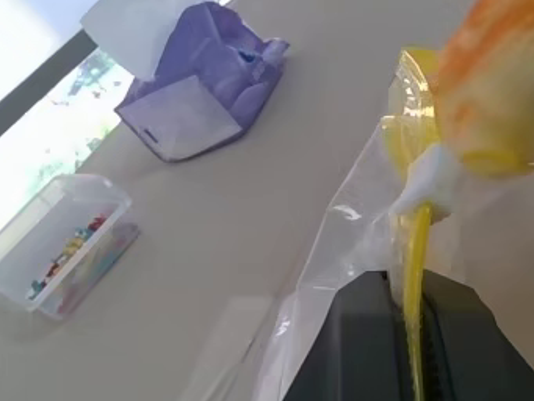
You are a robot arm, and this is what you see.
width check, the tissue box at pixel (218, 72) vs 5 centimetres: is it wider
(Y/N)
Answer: Y.
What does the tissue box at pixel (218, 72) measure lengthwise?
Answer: Looks like 12.4 centimetres.
